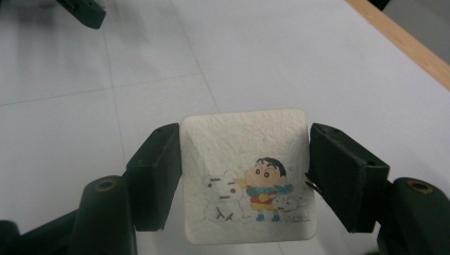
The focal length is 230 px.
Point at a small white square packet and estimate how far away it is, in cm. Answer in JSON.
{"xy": [251, 205], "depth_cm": 8.5}
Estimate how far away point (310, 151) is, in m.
0.09
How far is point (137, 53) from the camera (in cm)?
25.7
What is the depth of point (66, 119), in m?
0.20
